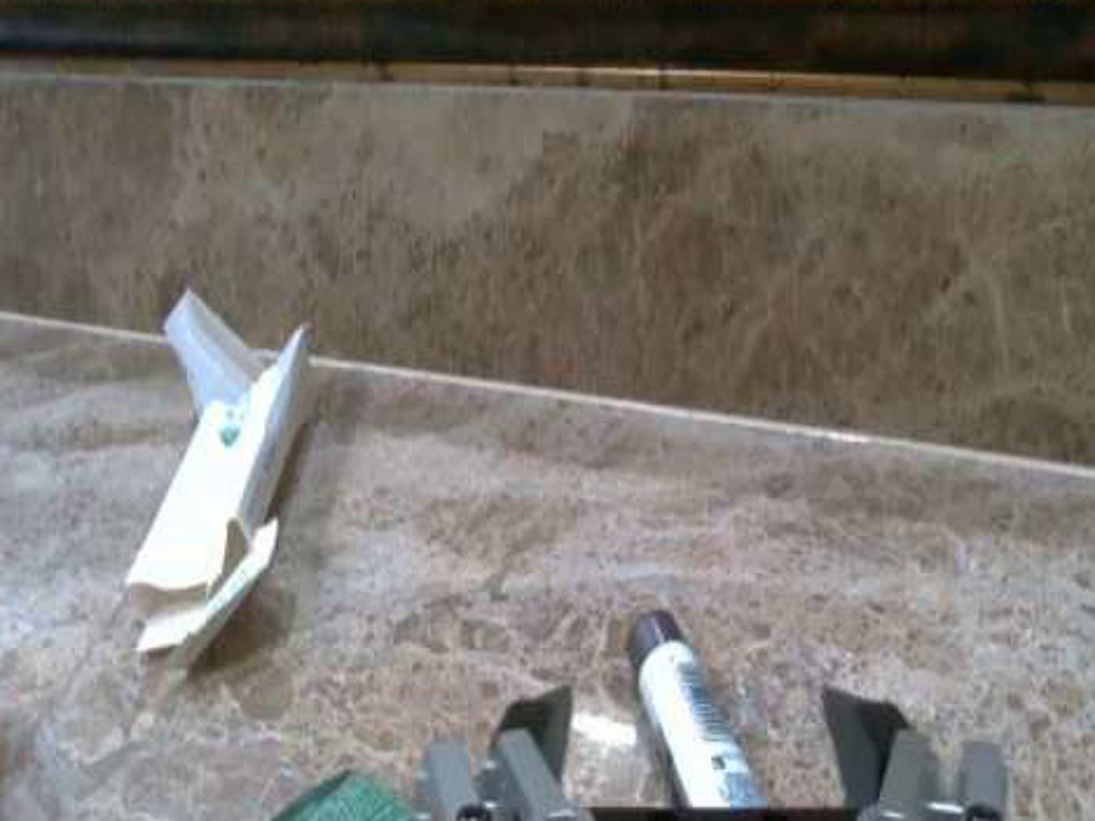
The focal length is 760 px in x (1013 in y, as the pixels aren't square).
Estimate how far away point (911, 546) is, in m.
0.327
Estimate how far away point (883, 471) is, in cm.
36.2
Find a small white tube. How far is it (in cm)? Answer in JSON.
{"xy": [689, 719], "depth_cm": 24.3}
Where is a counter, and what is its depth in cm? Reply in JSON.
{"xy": [1030, 604], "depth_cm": 30.0}
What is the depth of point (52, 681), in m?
0.297
